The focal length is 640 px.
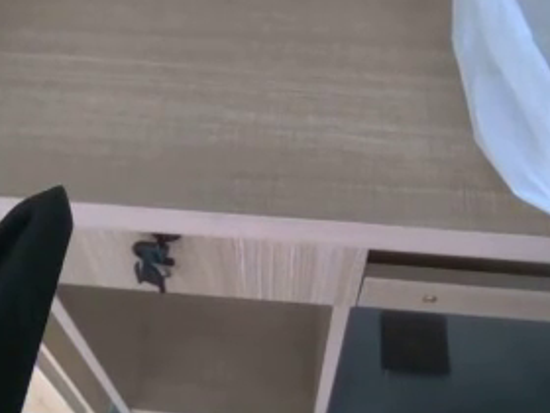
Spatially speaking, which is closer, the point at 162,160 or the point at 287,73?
the point at 162,160

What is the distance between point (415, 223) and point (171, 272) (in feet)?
0.654

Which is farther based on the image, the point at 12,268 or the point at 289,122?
the point at 289,122

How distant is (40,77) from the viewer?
19.16 inches

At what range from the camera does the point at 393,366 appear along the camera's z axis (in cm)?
111.9

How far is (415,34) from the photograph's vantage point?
1.719 feet

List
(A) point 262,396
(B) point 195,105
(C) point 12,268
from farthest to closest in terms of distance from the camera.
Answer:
(A) point 262,396 > (B) point 195,105 > (C) point 12,268

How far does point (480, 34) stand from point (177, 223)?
8.97 inches

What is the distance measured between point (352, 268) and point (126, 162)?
0.609 ft

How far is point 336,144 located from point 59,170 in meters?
0.189

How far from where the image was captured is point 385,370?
1117 mm

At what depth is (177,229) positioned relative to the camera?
0.431 m

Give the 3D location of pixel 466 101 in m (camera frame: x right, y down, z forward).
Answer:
(0.131, -0.071, 0.453)

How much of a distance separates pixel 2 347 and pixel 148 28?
45.7cm

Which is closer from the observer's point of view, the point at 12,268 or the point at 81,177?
the point at 12,268

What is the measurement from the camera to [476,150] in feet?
1.497

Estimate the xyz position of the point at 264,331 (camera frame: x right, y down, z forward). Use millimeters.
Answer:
(-16, 195, 1003)

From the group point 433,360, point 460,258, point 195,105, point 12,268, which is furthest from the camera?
point 433,360

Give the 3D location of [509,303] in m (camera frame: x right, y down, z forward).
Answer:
(0.193, 0.081, 0.539)

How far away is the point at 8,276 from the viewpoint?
10.2cm

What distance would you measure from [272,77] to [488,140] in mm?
165

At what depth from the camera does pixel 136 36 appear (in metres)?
0.515

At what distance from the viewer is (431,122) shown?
0.470 m
